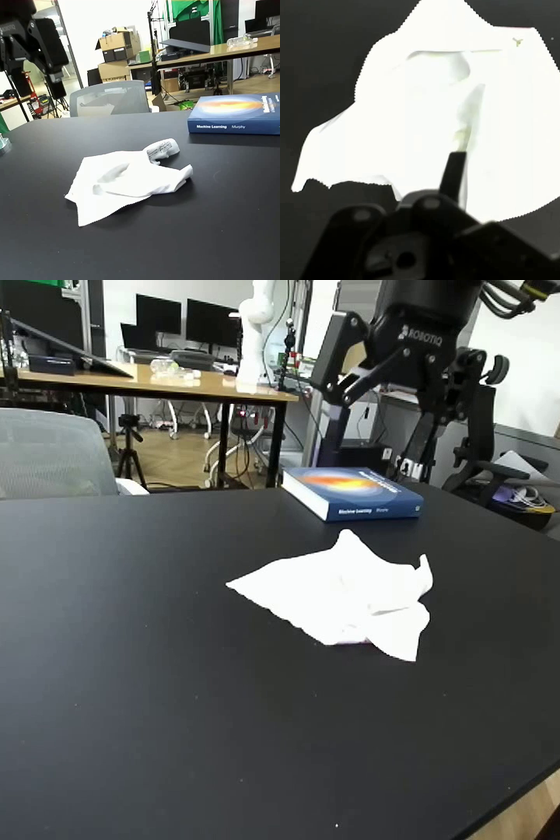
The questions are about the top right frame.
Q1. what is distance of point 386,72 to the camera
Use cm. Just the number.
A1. 35.5

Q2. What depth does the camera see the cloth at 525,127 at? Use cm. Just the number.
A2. 36.4

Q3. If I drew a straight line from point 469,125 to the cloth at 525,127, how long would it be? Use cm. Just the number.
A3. 5.4

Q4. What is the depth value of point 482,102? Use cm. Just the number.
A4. 35.8

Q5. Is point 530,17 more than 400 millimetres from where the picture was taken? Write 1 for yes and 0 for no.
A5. 0

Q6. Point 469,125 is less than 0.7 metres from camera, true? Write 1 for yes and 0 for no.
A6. 1

